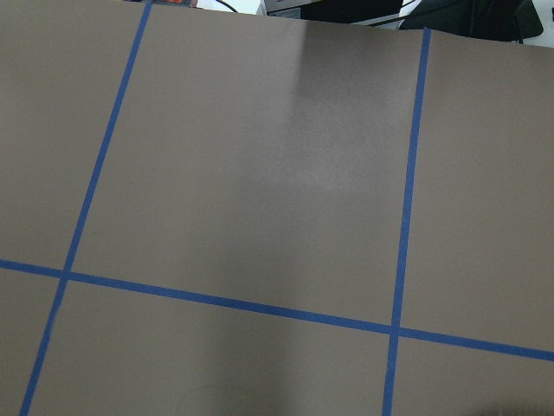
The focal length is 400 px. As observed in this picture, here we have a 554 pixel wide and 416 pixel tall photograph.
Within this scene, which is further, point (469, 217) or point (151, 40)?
point (151, 40)

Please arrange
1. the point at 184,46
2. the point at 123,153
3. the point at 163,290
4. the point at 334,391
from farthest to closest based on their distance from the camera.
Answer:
the point at 184,46, the point at 123,153, the point at 163,290, the point at 334,391

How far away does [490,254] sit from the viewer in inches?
18.58

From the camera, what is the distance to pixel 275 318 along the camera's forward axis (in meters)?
0.47

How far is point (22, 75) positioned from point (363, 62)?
47.8cm

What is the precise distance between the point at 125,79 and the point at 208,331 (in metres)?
0.36

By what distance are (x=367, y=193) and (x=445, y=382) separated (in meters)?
0.23

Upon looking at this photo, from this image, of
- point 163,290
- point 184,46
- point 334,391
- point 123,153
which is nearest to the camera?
point 334,391

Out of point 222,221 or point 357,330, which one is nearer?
point 357,330

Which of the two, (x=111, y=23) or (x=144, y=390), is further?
(x=111, y=23)

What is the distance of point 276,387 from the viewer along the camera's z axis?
44.8 cm

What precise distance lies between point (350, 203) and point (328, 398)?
0.23m

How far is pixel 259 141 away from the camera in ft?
1.71

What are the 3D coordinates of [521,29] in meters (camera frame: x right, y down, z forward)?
(0.365, -0.265, 0.593)

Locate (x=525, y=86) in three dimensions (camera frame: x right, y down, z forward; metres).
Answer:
(0.327, -0.158, 0.523)

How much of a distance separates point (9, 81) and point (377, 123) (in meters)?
0.52

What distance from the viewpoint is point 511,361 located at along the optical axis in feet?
1.45

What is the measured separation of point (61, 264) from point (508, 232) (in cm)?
54.7

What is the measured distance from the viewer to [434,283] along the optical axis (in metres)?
0.47

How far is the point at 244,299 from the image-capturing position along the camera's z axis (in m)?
0.47

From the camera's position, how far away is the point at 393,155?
1.668 ft

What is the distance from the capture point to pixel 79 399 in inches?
17.89

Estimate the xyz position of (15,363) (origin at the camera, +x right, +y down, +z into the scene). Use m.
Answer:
(-0.308, 0.185, 0.467)
